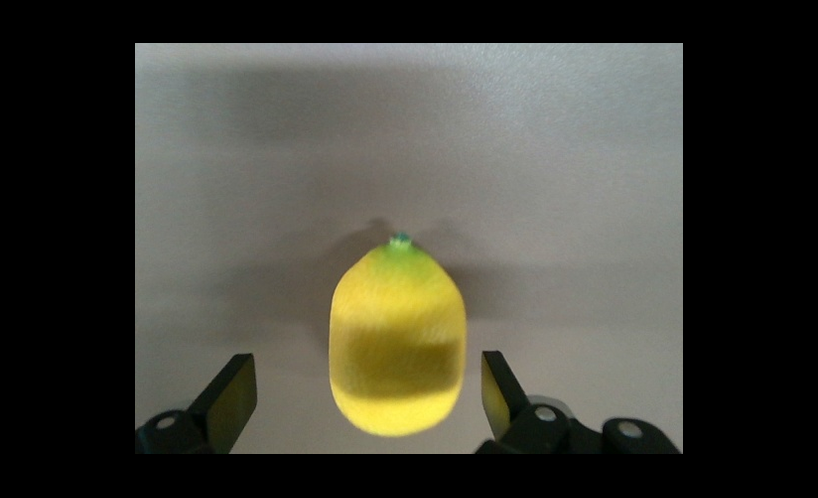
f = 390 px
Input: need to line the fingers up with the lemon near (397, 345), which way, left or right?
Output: The side of the gripper that the lemon near (397, 345) is on is the right.
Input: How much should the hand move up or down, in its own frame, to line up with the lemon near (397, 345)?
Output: Relative to where the jaws point in the wrist view, the lemon near (397, 345) is 1.5 centimetres up.
